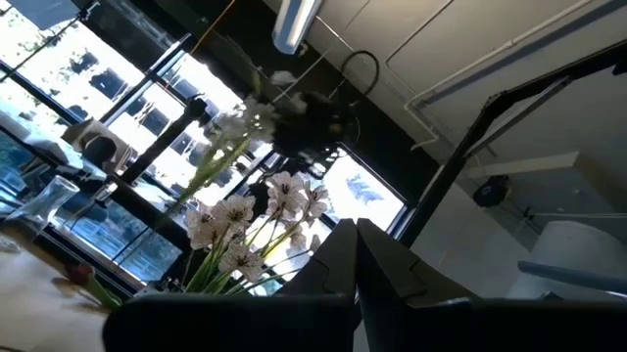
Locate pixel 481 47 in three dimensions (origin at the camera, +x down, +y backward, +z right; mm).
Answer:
(-909, -2163, 1137)

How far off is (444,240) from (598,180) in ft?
4.164

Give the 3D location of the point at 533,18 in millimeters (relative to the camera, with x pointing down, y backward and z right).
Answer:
(-940, -1824, 1264)

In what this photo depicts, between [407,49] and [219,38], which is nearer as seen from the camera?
[407,49]

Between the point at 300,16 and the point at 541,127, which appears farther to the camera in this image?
the point at 541,127

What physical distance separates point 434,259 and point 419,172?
1013 millimetres

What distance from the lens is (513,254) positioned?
3.072 meters

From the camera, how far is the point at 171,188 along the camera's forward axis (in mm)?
3117

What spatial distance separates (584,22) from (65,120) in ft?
13.182

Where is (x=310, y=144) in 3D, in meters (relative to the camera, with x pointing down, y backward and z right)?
(-0.054, -0.487, -0.010)

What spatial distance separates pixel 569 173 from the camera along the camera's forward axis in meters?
2.287

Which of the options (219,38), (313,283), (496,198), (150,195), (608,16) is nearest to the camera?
(313,283)

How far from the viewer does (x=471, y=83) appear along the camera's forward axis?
245.5 centimetres

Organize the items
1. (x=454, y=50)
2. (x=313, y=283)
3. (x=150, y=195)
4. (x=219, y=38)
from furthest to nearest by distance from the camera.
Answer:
(x=219, y=38) > (x=454, y=50) > (x=150, y=195) > (x=313, y=283)

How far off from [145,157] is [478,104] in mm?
2467

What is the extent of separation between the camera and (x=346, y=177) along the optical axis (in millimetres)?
3593

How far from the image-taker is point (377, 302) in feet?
0.240

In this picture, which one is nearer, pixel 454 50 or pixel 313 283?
pixel 313 283

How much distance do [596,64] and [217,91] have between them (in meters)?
3.159

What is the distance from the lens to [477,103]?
256.2cm

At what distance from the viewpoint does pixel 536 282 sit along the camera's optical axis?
218.6 centimetres

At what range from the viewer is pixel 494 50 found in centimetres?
212.3

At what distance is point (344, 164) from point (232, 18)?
194.9 cm
